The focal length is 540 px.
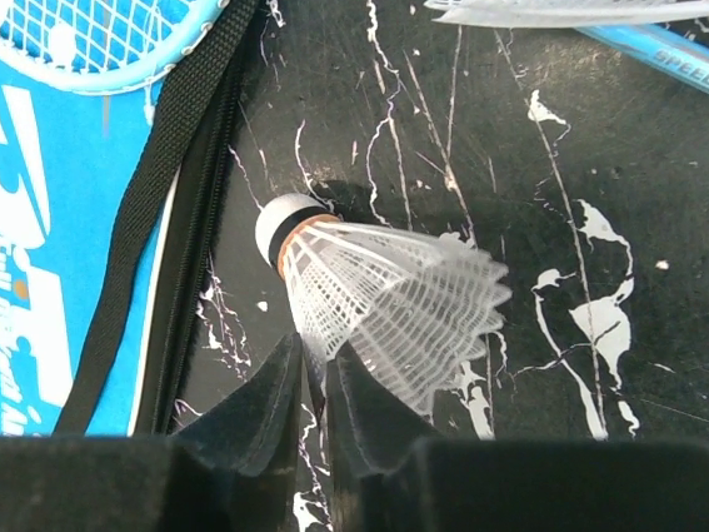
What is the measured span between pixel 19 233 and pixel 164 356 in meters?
0.10

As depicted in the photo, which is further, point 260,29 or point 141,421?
point 141,421

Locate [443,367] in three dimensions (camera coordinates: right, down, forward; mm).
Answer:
(25, 29, 156)

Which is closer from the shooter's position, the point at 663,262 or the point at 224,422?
the point at 224,422

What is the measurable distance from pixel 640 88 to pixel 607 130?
12mm

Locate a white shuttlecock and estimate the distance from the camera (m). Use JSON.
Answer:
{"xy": [389, 291], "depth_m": 0.139}

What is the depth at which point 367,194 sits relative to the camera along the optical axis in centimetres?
17.8

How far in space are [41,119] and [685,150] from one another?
23.6 cm

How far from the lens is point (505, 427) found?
180 mm

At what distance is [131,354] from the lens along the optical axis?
0.815 feet

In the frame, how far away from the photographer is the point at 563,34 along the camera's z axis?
13.9cm

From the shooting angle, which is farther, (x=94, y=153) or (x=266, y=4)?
(x=94, y=153)

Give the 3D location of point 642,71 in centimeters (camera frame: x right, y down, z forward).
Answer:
(6.9, -4.6, 13.4)

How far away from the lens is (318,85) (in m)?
0.17

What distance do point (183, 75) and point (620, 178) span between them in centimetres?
13.6

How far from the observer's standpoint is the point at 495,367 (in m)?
0.18

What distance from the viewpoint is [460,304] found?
0.507 ft

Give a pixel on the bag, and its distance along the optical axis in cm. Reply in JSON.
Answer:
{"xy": [14, 223], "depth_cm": 26.1}

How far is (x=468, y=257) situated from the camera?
16.0 cm
